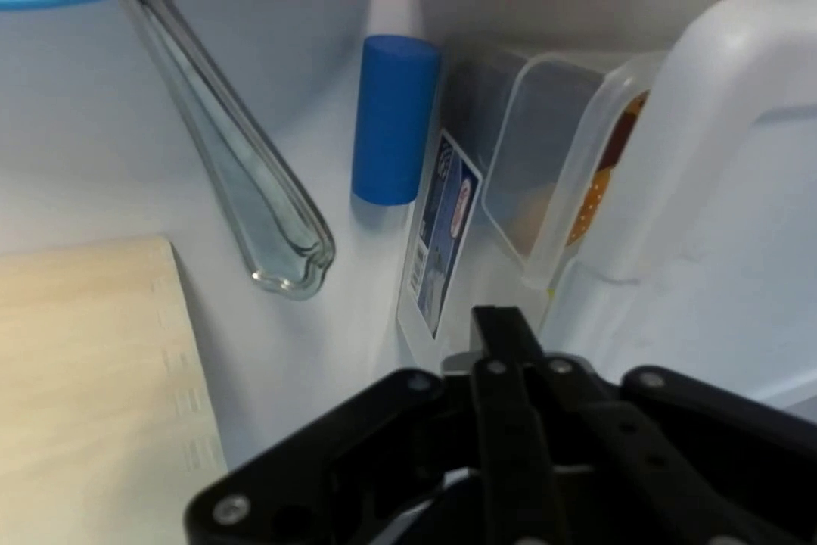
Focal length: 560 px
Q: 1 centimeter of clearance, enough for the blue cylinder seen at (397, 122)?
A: Nope.
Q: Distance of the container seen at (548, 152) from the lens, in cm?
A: Around 16.7 centimeters.
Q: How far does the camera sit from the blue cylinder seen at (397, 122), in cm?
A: Around 22.0 centimeters.
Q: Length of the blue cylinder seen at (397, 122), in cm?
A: Around 6.9 centimeters.
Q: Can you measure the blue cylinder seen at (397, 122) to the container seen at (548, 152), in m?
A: Around 0.074 meters.
